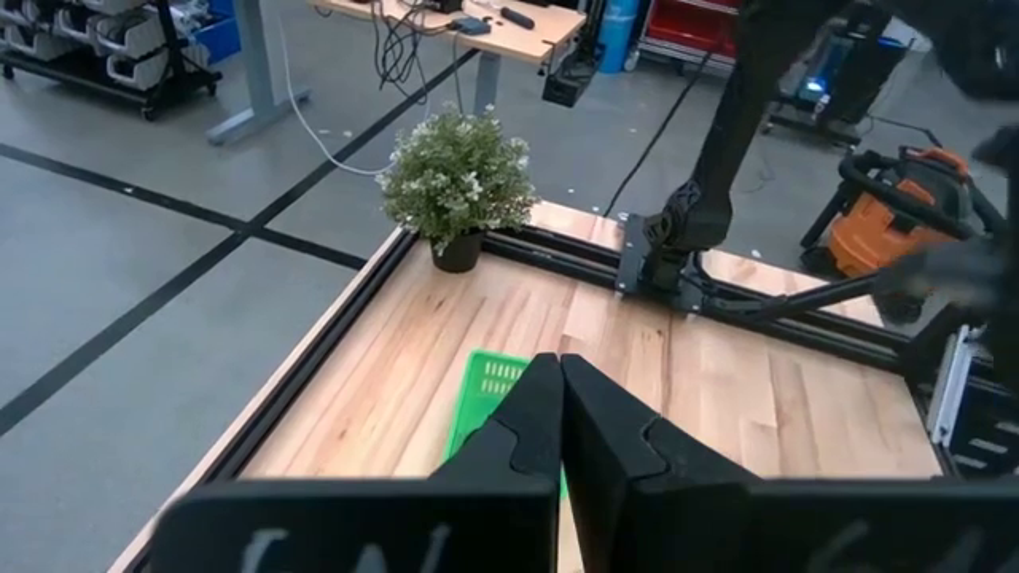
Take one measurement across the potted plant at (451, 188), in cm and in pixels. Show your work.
Real size ≈ 16.3 cm
Endpoints: (409, 228), (505, 139)
Size in the image = sqrt((505 - 409)^2 + (228 - 139)^2) = 131 px
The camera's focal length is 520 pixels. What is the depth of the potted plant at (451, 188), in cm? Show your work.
Depth = focal length * real size / size in the image = 520 * 16.3 / 131 = 64.7 cm
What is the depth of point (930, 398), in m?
0.689
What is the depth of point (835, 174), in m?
3.457
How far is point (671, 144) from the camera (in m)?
3.345
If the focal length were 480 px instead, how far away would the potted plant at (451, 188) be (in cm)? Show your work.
Depth = focal length * real size / size in the image = 480 * 16.3 / 131 = 59.7 cm
